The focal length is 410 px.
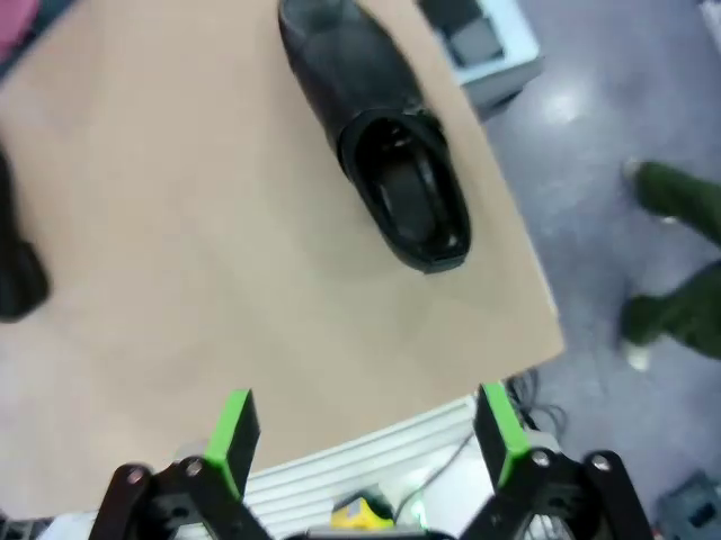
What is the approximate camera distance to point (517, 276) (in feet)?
1.243

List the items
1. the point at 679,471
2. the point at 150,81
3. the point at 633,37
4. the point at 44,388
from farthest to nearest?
the point at 679,471, the point at 633,37, the point at 44,388, the point at 150,81

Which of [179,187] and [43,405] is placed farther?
[43,405]

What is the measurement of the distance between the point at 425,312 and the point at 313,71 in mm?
241

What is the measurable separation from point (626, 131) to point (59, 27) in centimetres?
153.9

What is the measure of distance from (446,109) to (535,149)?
1022 mm

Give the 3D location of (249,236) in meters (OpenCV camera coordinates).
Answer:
(-0.104, -0.038, 0.377)

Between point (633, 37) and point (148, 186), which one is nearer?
point (148, 186)

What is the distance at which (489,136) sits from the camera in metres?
1.201

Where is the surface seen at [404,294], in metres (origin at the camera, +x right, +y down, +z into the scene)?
(0.043, 0.016, 0.388)

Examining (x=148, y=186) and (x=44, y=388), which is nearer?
(x=148, y=186)

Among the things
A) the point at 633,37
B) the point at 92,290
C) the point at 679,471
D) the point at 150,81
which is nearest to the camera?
the point at 150,81

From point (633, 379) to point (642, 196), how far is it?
766mm

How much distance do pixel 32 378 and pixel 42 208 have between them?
0.258 metres

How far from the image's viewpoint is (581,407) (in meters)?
1.438

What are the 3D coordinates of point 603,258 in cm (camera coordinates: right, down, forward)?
(85.9, -6.7, 127.4)

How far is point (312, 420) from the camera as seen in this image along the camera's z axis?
1.421 ft

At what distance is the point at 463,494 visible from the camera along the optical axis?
1.808ft

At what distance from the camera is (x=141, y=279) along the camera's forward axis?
394 mm

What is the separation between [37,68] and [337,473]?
727 mm

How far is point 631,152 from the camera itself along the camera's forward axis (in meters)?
1.168

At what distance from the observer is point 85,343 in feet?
1.379

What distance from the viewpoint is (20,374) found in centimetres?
44.3
